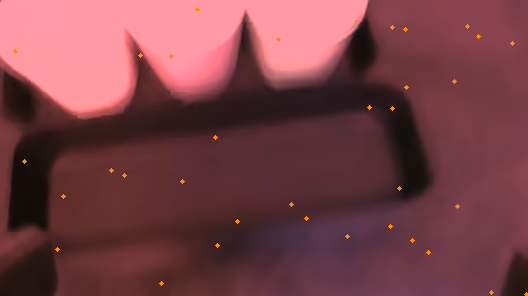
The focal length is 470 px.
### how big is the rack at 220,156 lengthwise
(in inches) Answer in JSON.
{"estimate_in": 11.3}

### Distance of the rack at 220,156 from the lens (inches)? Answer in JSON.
{"estimate_in": 13.6}

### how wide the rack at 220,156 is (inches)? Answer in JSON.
{"estimate_in": 3.3}

